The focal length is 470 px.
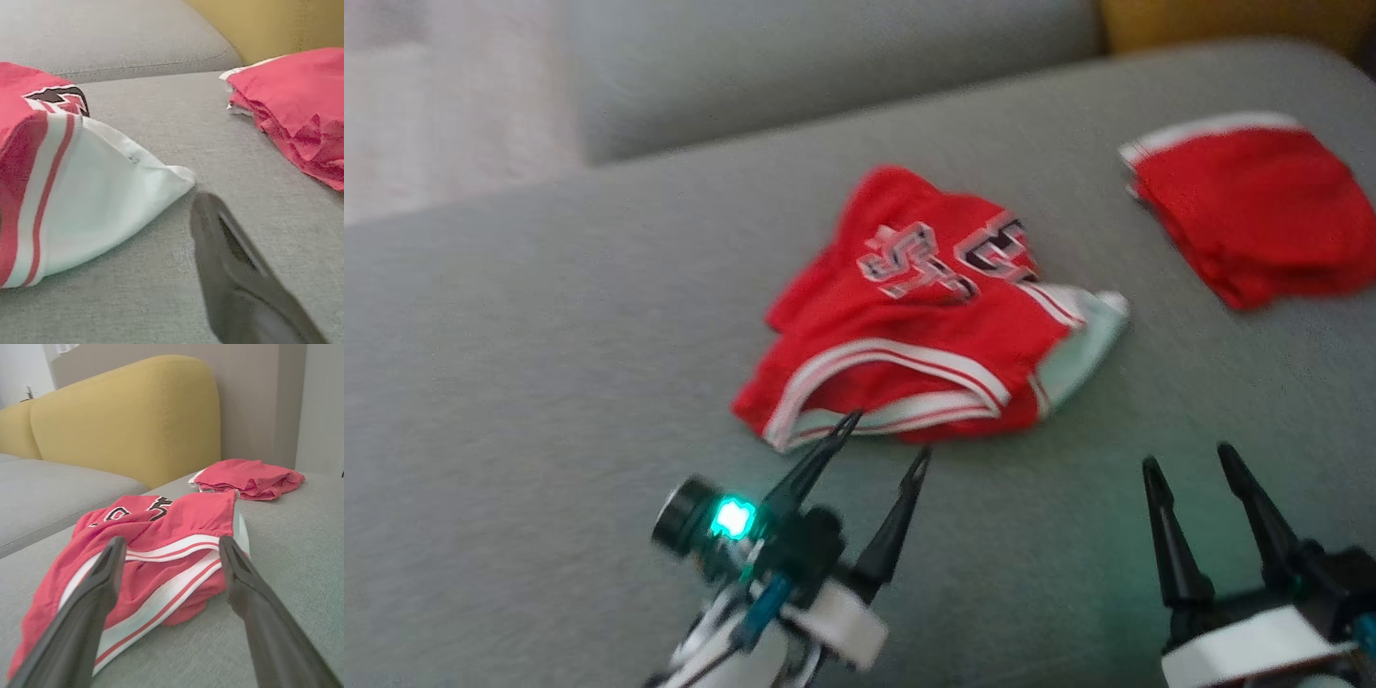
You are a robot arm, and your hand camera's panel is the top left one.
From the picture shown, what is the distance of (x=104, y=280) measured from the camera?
23.5 centimetres

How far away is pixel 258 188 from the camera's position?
11.94 inches

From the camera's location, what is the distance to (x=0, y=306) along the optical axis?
218 millimetres

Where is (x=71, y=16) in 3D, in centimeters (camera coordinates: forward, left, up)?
(77.7, 16.9, 26.1)

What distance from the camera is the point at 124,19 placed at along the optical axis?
778 mm

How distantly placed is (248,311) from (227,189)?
0.219 metres

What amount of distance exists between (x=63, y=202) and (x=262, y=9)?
1.823ft

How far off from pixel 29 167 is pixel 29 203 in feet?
0.062

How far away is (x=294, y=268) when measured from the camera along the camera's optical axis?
0.249 metres

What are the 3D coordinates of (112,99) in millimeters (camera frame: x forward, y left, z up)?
(431, 55, 67)

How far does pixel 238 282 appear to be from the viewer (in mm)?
85

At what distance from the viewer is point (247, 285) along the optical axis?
8.4 centimetres

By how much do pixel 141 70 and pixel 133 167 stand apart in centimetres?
42.5

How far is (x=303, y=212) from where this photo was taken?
285mm

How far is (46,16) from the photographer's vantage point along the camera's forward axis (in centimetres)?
78.0

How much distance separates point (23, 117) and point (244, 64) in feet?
2.001

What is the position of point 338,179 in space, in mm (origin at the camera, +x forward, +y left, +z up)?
(302, -97, -4)
